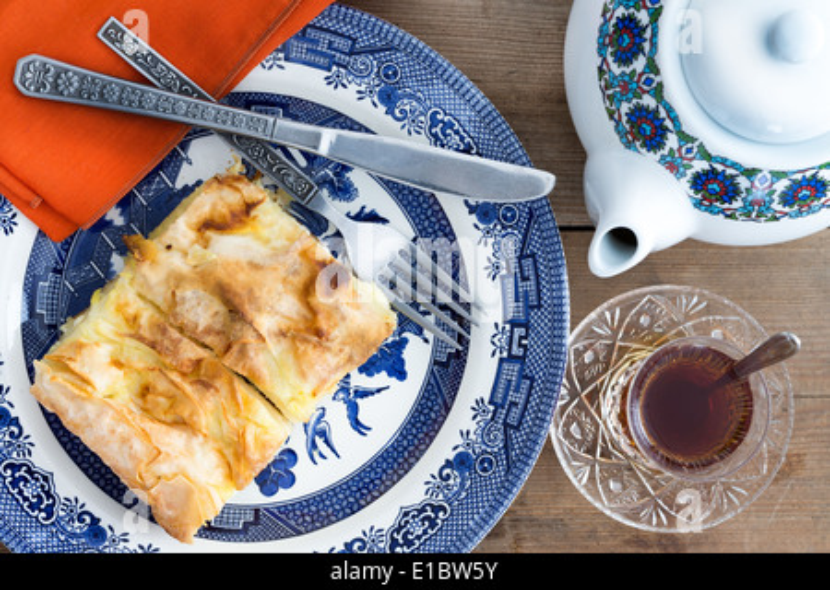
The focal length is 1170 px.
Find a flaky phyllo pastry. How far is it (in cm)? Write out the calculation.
Location: (209, 351)
Edges: (106, 461), (312, 236)
Size in pixels = √((312 - 106)² + (461 - 236)²) = 305 px
Real size ≈ 12.5 cm
Distance from the camera = focal length × real size / size in pixels = 1170 × 12.5 / 305 = 48.0 cm
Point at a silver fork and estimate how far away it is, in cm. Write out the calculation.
Location: (382, 240)
Edges: (106, 23), (467, 329)
Size in pixels = √((467 - 106)² + (329 - 23)²) = 473 px
Real size ≈ 20.7 cm
Distance from the camera = focal length × real size / size in pixels = 1170 × 20.7 / 473 = 51.2 cm
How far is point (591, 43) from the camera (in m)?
0.438
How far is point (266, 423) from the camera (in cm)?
48.3
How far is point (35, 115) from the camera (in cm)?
48.3
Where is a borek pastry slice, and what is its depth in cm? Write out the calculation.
Location: (260, 294)
Edges: (166, 220), (356, 367)
Size in pixels = √((356 - 166)² + (367 - 220)²) = 240 px
Real size ≈ 9.9 cm
Distance from the camera = focal length × real size / size in pixels = 1170 × 9.9 / 240 = 48.3 cm
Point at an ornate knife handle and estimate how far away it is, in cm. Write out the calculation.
Location: (131, 98)
Edges: (15, 70), (272, 129)
Size in pixels = √((272 - 15)² + (129 - 70)²) = 264 px
Real size ≈ 10.8 cm
Distance from the camera = focal length × real size / size in pixels = 1170 × 10.8 / 264 = 47.9 cm
